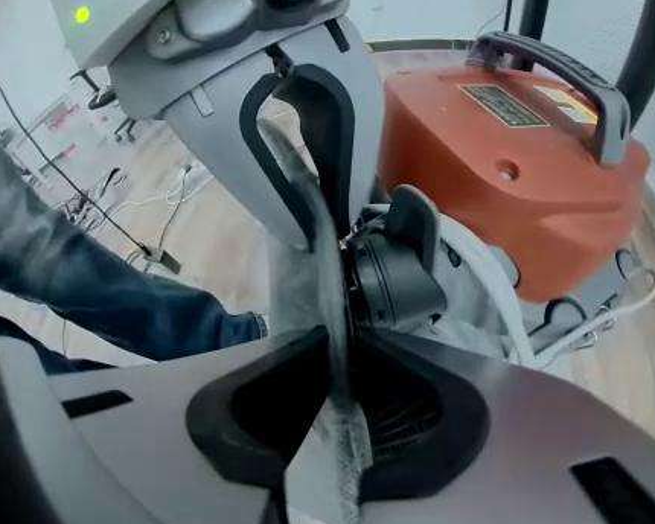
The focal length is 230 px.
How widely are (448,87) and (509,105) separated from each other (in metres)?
0.044

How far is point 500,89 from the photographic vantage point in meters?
0.113

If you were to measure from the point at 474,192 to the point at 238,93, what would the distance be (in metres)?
0.112

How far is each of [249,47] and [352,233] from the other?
108mm

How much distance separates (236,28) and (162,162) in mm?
1356

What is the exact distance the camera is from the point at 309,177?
12.7 cm

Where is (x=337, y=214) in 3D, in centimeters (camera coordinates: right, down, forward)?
(0.5, -2.6, 12.2)

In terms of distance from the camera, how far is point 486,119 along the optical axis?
97 mm

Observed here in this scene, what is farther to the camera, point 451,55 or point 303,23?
point 451,55

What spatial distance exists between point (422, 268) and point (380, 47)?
1912 mm

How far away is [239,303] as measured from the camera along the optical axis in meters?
0.573

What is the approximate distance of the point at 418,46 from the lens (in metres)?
1.140

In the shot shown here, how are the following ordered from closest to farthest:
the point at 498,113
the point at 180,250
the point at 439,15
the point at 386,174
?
1. the point at 498,113
2. the point at 386,174
3. the point at 180,250
4. the point at 439,15

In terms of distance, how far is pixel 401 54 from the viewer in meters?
1.152

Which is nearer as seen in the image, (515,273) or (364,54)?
(364,54)

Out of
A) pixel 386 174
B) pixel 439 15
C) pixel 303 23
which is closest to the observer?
pixel 303 23

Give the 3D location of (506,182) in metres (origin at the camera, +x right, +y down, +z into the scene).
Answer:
(0.079, -0.032, 0.080)

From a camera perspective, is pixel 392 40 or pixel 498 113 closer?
pixel 498 113

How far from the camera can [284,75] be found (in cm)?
8.2

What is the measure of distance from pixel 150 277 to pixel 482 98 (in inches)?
19.23

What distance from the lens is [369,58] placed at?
80mm

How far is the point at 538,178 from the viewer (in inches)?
3.04

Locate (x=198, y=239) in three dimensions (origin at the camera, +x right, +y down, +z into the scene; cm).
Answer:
(-41.5, -5.9, 69.1)
